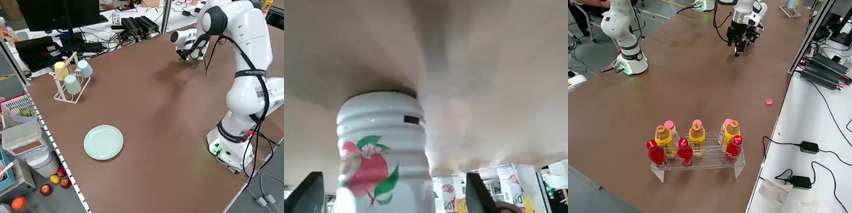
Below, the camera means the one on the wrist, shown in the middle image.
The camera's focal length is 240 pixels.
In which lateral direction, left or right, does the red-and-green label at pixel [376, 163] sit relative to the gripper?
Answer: left
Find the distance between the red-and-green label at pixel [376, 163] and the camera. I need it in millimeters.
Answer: 143 millimetres
